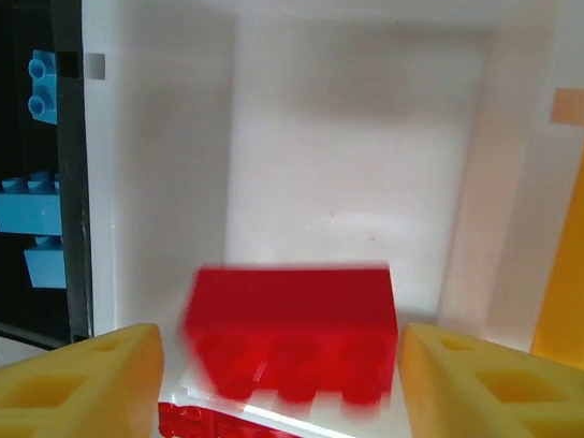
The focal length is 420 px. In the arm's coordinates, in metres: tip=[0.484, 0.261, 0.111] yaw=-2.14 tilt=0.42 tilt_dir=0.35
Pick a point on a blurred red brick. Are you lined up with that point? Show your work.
Blurred red brick: pixel (291, 342)
Going straight down, the gripper lands at: (281, 344)
Error right in the image ≈ 0.003 m
Error up in the image ≈ 0.002 m
Image right, in the arm's axes = (cos(yaw), sin(yaw)) = (cos(-2.14), sin(-2.14)) = (-0.539, -0.842)
Image up, in the arm's axes = (-sin(yaw), cos(yaw)) = (0.842, -0.539)
Move = error right · image right + error up · image up = 0.003 · (-0.539, -0.842) + 0.002 · (0.842, -0.539) = (0.000, -0.004) m
Target = tip + move = (0.484, 0.261) + (0.000, -0.004) = (0.484, 0.257) m
Length of the move = √(0.000² + (-0.004)²) = 0.004 m
Lined up (within 0.02 m)? 0.004 < 0.02, so yes
